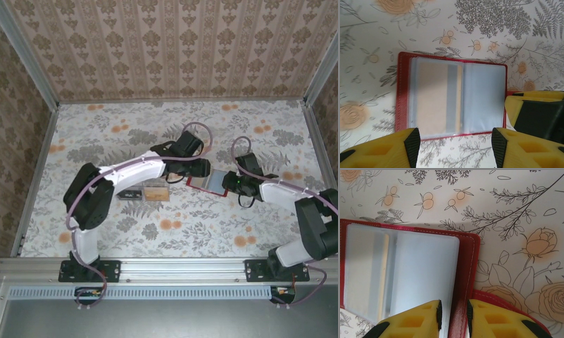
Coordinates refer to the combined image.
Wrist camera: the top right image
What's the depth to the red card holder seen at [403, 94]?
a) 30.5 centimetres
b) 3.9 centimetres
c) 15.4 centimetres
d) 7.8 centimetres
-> c
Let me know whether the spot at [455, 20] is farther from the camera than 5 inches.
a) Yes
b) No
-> a
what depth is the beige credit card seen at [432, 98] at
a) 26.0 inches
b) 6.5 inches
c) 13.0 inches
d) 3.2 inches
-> b
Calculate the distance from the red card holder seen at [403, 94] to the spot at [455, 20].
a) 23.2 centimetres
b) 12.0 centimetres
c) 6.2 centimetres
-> b
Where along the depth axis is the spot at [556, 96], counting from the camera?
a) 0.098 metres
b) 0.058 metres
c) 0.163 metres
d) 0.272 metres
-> c
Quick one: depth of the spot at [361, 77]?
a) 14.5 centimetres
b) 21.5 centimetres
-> a
